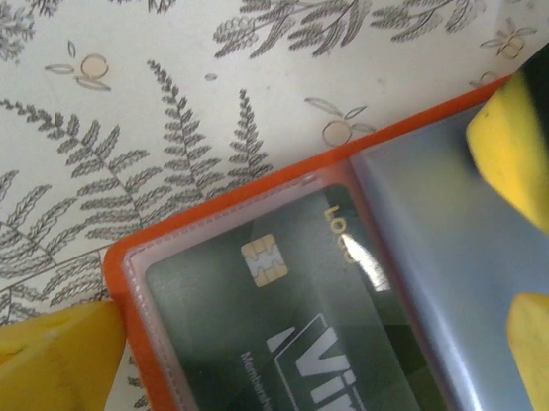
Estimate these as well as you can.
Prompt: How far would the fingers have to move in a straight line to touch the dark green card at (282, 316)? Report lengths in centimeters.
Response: I'd put it at 0.8 cm.

